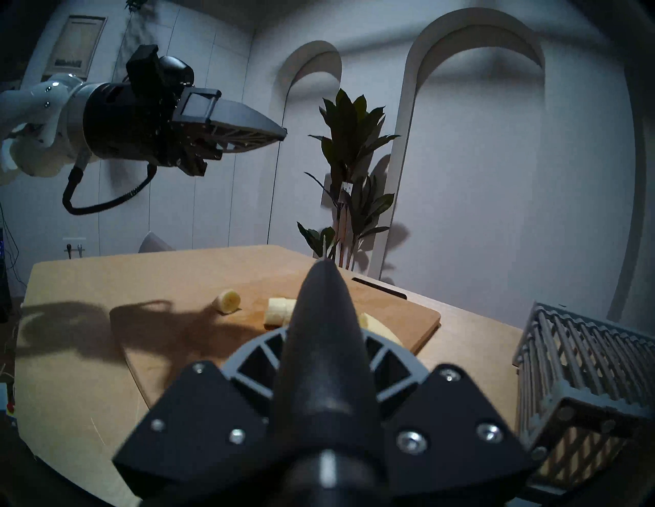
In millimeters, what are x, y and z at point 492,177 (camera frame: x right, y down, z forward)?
(956, -435, 1310)

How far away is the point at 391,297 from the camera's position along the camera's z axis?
0.420 m

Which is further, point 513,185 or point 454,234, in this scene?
point 454,234

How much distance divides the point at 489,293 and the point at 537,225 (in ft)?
1.581

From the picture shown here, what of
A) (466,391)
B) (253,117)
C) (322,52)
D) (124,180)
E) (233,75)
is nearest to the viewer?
(466,391)

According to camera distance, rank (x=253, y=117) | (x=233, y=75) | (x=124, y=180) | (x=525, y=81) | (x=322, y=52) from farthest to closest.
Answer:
(x=233, y=75) → (x=322, y=52) → (x=124, y=180) → (x=525, y=81) → (x=253, y=117)

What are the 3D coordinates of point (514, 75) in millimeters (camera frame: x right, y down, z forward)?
(1094, -1028, 1153)

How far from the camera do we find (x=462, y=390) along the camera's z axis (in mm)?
65

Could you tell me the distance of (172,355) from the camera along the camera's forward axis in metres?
0.202

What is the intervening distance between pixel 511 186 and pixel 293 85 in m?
2.042

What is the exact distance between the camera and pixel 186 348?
214mm

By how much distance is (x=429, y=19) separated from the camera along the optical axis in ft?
4.040

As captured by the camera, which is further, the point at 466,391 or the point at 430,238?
the point at 430,238

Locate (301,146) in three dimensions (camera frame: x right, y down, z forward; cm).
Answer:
(-19.9, -96.4, 219.4)

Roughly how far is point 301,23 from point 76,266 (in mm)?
2503

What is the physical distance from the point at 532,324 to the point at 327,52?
97.55 inches

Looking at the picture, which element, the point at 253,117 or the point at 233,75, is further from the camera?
the point at 233,75

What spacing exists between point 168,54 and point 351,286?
2561mm

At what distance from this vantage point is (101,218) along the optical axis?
1732 millimetres

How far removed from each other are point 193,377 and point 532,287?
1.494m

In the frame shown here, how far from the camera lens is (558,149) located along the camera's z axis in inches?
37.52

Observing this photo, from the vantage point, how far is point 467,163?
1.391 meters

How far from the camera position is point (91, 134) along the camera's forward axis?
171 mm
